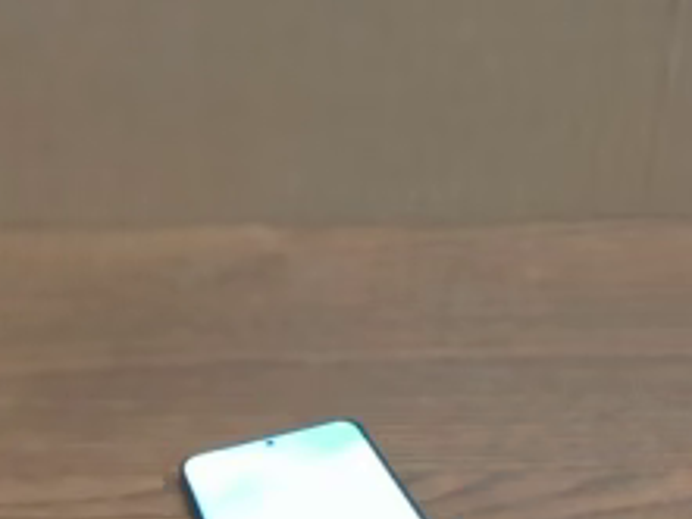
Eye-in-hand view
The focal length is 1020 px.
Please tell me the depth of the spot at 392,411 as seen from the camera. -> It's 17.3 in away.
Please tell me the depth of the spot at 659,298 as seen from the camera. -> It's 20.8 in away.
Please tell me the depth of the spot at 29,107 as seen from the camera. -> It's 24.0 in away.
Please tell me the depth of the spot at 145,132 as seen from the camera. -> It's 24.1 in away.
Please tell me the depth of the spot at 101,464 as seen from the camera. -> It's 16.1 in away.
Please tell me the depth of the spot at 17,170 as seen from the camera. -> It's 24.6 in away.
